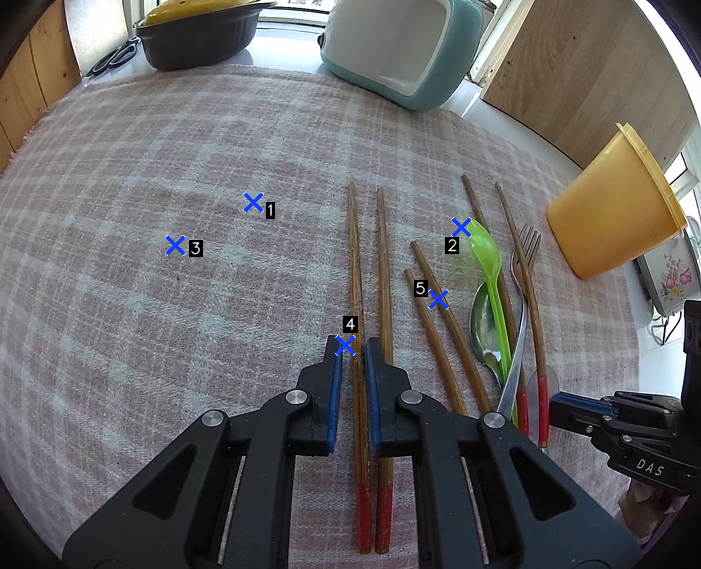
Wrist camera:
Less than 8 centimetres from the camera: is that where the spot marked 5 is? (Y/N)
N
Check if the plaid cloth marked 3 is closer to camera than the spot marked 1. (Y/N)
Y
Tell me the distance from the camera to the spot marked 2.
~18.4 centimetres
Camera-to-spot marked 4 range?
~13.2 centimetres
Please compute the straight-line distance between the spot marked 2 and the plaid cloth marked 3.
~18.8 centimetres
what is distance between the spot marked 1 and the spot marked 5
~12.4 centimetres
